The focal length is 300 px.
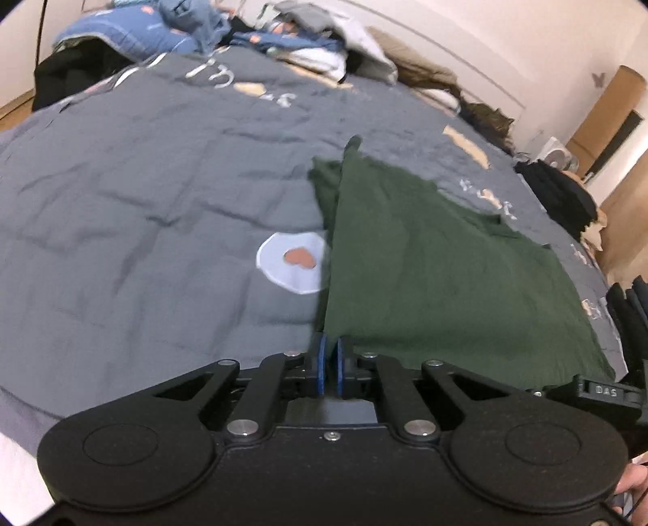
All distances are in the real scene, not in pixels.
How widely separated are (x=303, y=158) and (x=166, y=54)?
1.191 feet

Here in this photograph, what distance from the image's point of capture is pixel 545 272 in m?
0.422

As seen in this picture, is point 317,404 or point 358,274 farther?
point 358,274

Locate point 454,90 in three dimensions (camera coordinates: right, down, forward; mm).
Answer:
(682, -990, 1384)

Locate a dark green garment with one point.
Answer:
(425, 266)

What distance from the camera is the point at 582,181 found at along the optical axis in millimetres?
1571

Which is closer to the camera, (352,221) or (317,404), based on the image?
(317,404)

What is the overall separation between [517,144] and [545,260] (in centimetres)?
189.3

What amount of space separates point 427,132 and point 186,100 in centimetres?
64.6

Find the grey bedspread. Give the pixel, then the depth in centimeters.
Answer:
[141, 211], 21.1 centimeters

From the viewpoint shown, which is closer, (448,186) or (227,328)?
(227,328)

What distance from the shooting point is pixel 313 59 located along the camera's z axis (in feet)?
2.409

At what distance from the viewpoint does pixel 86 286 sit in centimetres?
15.5

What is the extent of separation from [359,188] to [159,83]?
0.363 metres

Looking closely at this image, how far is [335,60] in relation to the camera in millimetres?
782

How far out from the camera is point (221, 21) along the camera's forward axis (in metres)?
0.700

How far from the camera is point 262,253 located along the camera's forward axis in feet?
0.790

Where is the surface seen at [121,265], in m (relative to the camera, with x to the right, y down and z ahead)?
(-0.149, -0.001, 0.177)

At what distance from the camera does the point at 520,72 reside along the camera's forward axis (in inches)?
55.16
